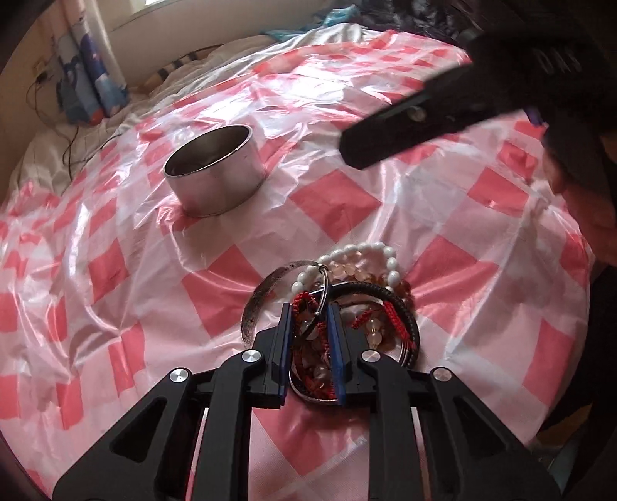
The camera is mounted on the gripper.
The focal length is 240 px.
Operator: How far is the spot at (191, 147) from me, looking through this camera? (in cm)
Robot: 22.9 centimetres
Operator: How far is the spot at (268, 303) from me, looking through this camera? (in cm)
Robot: 16.0 centimetres
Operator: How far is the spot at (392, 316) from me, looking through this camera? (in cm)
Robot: 11.9 centimetres
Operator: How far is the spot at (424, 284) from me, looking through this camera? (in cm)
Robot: 14.2 centimetres
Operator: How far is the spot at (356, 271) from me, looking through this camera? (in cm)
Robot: 15.2 centimetres
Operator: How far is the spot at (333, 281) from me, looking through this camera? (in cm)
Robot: 14.8 centimetres
